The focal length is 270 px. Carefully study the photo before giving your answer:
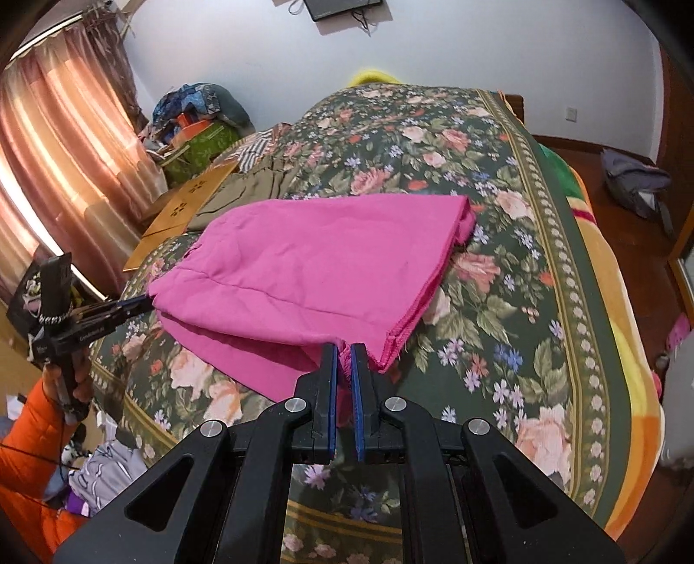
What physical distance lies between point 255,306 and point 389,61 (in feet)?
5.204

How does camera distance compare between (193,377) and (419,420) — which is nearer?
(419,420)

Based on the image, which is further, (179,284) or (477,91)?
(477,91)

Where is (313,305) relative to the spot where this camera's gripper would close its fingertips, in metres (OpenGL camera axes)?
(-0.018, 0.025, -0.046)

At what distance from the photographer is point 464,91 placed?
465 millimetres

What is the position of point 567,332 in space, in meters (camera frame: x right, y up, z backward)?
(0.196, -0.038, -0.165)

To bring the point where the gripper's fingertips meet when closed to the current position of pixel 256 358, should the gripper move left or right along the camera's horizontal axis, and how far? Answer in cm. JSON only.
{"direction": "left", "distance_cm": 5.4}

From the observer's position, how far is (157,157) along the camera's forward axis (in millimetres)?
1373

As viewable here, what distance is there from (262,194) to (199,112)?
1.492 metres

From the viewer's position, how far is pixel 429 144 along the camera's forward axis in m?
0.364

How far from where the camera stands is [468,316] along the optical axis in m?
0.184

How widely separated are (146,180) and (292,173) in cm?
160.5

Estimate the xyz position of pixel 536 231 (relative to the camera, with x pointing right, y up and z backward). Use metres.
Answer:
(0.227, 0.065, -0.244)

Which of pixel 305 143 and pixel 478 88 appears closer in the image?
pixel 305 143

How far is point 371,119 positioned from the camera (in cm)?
54.4

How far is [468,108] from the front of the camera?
414 mm

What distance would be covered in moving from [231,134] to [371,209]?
5.893 feet

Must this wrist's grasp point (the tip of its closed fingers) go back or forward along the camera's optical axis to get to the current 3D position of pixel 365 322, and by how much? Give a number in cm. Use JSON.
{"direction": "forward", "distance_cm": 3.0}

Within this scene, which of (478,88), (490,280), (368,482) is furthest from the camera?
(478,88)

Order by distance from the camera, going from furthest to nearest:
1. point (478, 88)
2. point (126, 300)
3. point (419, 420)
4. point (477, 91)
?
point (478, 88), point (477, 91), point (126, 300), point (419, 420)

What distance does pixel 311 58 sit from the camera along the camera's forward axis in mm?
1129

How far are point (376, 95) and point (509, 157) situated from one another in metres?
0.491

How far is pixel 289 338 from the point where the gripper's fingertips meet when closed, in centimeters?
3.7

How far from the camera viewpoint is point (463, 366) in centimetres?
15.4

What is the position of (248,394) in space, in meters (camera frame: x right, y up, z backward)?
(-0.056, -0.065, -0.148)

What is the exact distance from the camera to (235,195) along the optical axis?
0.463 meters

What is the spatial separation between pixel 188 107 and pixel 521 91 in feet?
6.661
